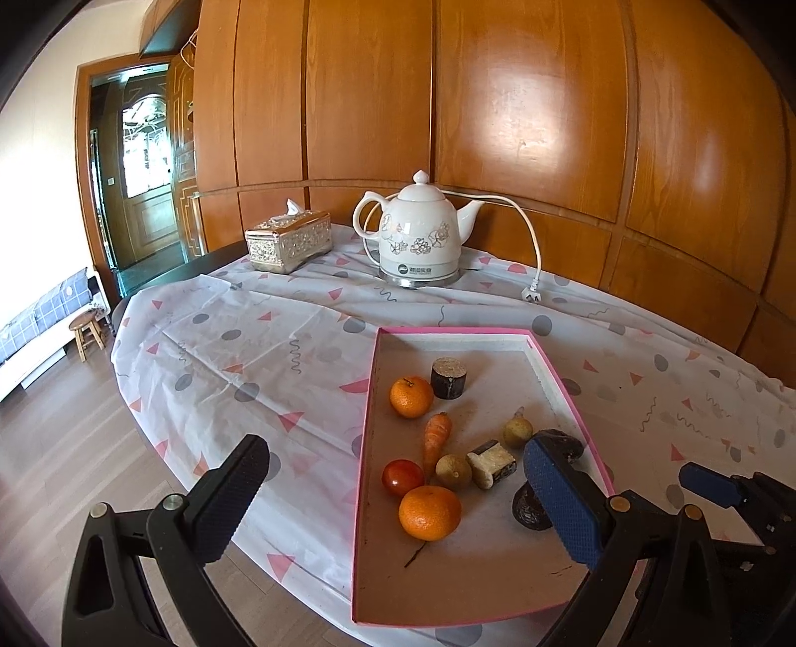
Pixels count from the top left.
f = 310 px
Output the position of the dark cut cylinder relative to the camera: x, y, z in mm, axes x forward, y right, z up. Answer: [290, 51, -26]
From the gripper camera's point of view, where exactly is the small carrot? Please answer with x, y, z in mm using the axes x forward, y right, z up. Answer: [246, 35, -67]
